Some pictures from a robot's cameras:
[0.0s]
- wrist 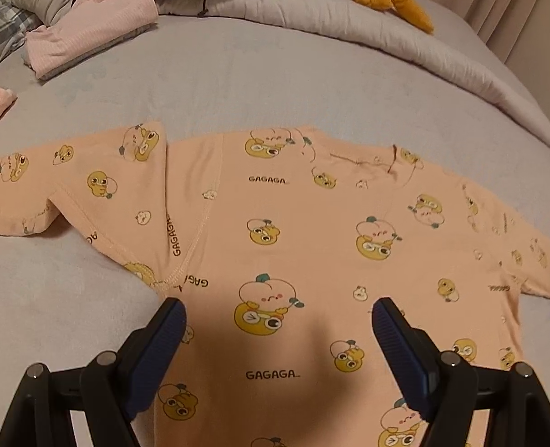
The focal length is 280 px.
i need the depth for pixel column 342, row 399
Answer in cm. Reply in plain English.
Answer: Around 15.8 centimetres.
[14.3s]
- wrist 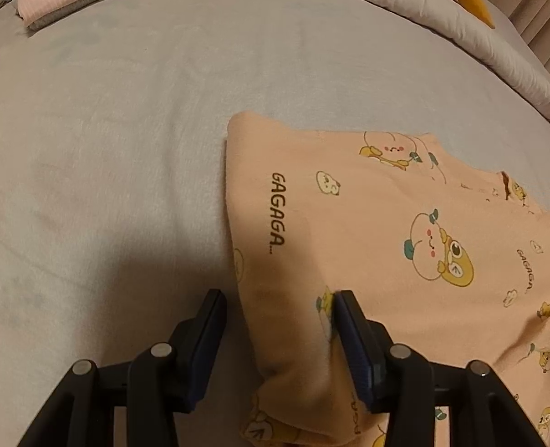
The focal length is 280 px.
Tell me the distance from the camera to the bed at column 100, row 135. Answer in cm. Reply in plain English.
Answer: I'd estimate 13.3 centimetres.
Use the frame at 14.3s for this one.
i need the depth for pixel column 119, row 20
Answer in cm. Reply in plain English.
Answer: Roughly 19.1 centimetres from the viewpoint.
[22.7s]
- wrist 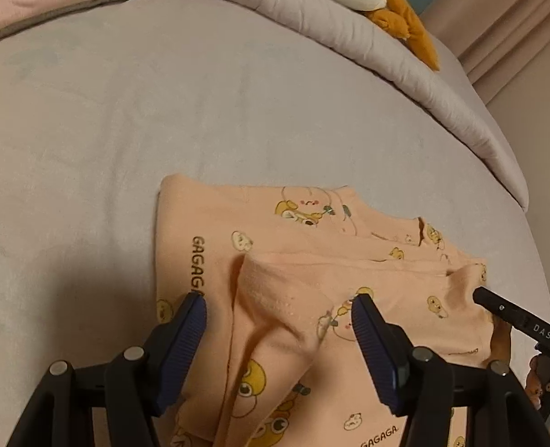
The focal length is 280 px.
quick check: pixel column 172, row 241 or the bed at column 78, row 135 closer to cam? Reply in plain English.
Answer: Going with pixel column 172, row 241.
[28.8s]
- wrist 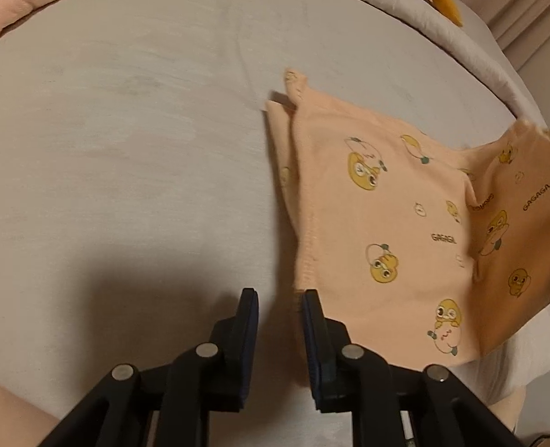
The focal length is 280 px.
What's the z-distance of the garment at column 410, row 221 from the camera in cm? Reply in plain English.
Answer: The garment at column 410, row 221 sits about 19.5 centimetres away.
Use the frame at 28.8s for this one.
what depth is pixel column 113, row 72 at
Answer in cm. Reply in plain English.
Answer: I'd say 18.8 centimetres.
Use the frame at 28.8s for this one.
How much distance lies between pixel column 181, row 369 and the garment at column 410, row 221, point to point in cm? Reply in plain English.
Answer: About 18.8 centimetres apart.
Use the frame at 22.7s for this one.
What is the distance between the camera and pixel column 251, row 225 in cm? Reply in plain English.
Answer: About 15.6 centimetres from the camera.
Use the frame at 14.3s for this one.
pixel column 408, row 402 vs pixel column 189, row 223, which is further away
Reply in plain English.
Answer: My answer is pixel column 189, row 223.
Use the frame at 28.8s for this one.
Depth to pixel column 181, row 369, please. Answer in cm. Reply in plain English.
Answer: 6.4 centimetres from the camera.
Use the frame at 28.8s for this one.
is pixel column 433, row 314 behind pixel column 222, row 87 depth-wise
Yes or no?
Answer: no
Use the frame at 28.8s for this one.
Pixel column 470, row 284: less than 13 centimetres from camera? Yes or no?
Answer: no
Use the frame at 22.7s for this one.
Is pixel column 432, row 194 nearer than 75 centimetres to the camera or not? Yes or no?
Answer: yes
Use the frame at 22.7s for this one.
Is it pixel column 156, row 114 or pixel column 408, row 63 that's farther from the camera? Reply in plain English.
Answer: Probably pixel column 408, row 63.
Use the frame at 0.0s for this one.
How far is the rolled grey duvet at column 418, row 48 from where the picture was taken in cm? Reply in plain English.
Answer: 46.0 centimetres or so.
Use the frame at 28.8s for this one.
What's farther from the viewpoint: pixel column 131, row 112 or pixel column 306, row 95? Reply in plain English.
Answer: The more distant is pixel column 306, row 95.
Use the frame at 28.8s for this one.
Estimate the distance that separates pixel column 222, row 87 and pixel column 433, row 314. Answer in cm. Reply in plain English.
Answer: My estimate is 24.8 centimetres.
